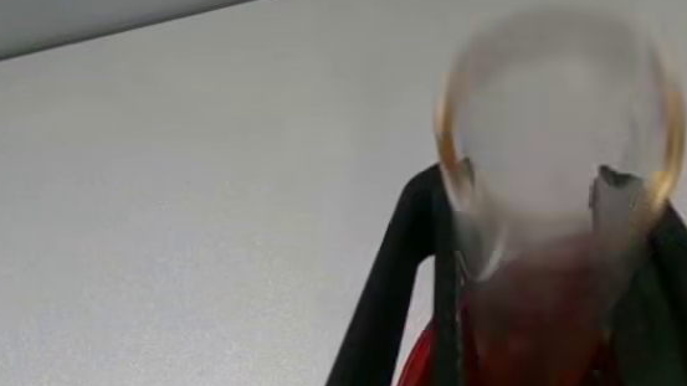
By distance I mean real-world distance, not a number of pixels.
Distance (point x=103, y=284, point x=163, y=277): 0.020 m
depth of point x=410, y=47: 0.283 m
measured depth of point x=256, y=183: 0.277 m
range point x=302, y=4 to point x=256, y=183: 0.072 m
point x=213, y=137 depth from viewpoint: 0.289 m
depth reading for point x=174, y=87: 0.301 m
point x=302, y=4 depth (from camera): 0.302 m
